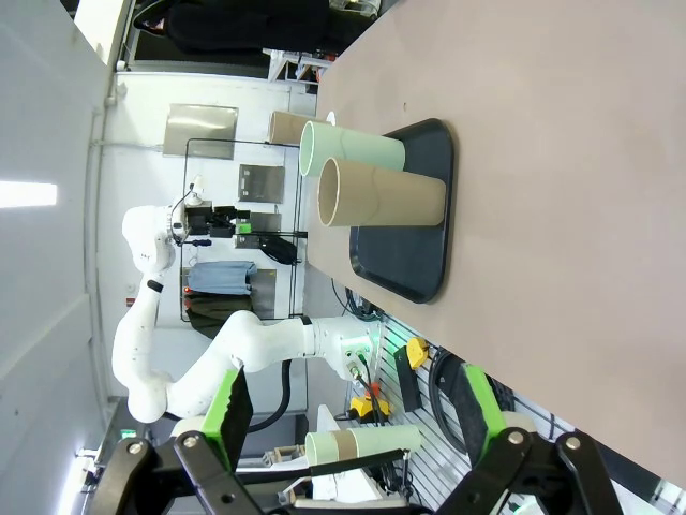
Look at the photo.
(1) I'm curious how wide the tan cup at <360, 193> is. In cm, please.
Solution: Roughly 7.2 centimetres.
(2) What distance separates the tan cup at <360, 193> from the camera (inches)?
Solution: I'd estimate 17.3 inches.
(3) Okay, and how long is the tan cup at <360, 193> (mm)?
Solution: My estimate is 167 millimetres.
